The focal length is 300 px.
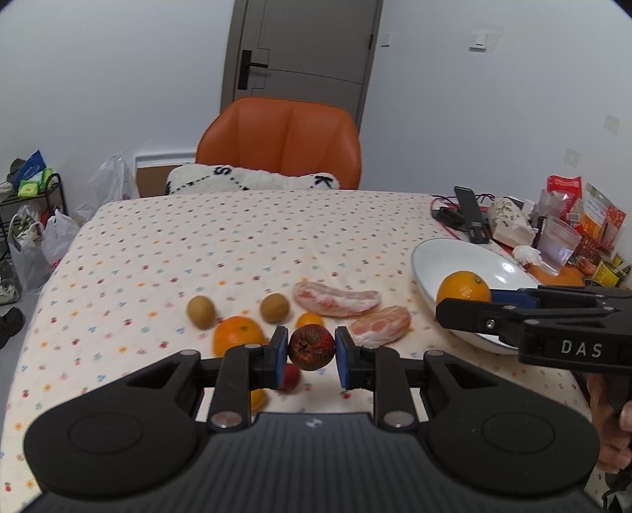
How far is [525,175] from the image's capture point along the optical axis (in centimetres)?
82.2

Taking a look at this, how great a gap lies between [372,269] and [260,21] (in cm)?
162.1

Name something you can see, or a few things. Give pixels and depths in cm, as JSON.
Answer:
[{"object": "dark red fruit", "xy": [311, 347], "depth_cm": 13.3}, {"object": "desk", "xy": [237, 237], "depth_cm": 37.9}]

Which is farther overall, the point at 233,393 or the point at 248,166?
the point at 248,166

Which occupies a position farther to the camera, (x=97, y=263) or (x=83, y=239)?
(x=83, y=239)

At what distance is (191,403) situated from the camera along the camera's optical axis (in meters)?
0.078

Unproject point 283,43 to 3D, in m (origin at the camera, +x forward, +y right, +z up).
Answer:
(1.318, -0.174, 1.245)

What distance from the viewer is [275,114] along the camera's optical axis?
0.804 metres

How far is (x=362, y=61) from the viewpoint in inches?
59.98

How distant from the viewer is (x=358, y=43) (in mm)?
1441

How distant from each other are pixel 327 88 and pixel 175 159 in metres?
0.998

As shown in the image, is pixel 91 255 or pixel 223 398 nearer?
pixel 223 398

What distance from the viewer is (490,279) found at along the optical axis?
1.187 ft

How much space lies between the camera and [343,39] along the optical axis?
139.8 cm

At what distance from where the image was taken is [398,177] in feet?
4.972

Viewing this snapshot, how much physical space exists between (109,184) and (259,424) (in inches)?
62.63

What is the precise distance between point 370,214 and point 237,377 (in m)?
0.461

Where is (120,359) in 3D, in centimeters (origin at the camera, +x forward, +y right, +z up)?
(19.4, -15.8, -7.9)
